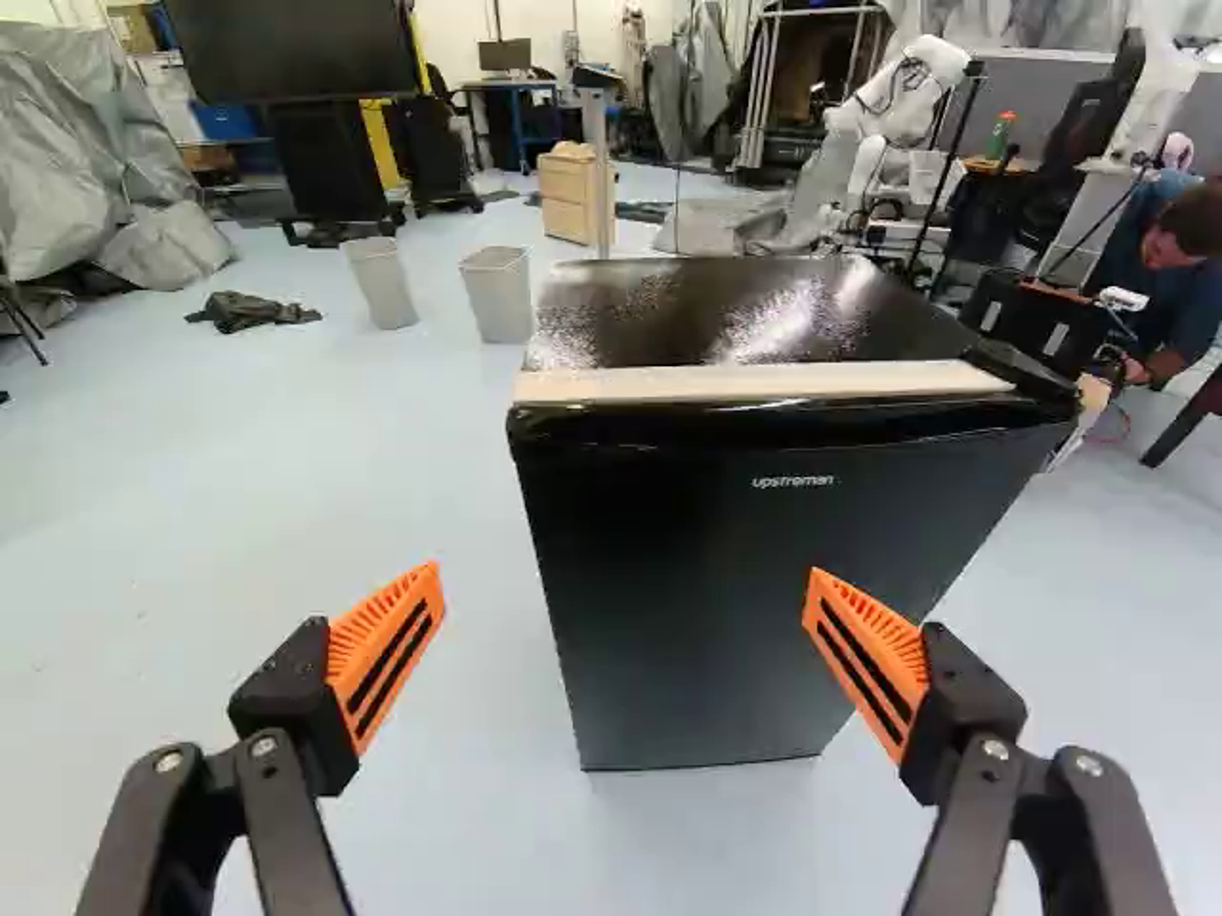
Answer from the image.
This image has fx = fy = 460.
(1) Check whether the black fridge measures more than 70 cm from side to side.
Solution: No.
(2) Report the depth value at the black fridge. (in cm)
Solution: 37.5
